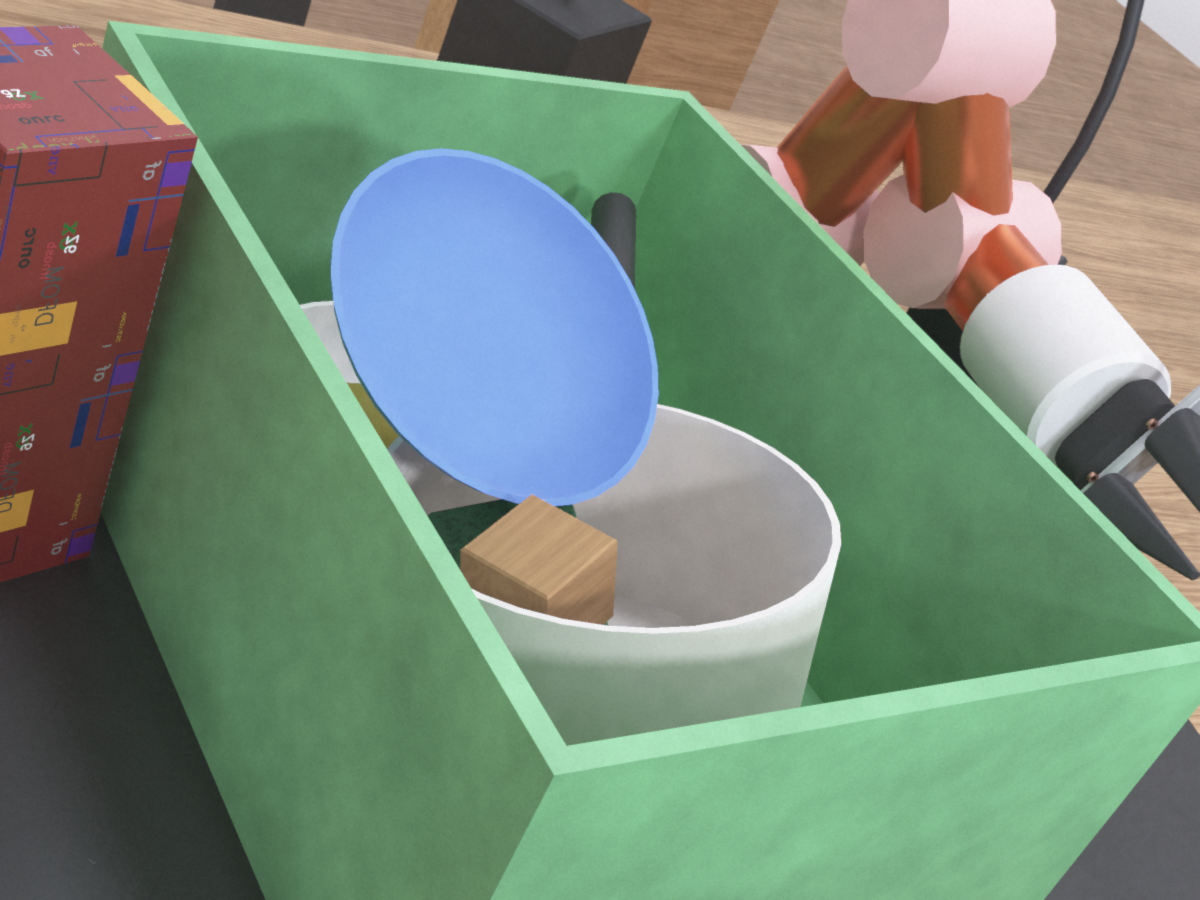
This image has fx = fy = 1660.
> Does the cube @ (x=544, y=563) fit in 0.93 inches of space side to side? Write 1 for yes and 0 for no.
0
> Need to know the nearer one: the cube @ (x=544, y=563) or the bowl @ (x=493, y=327).
the cube
> Any idea how far the cube @ (x=544, y=563) is from the bowl @ (x=493, y=327)? Roughly is fine.
5 inches
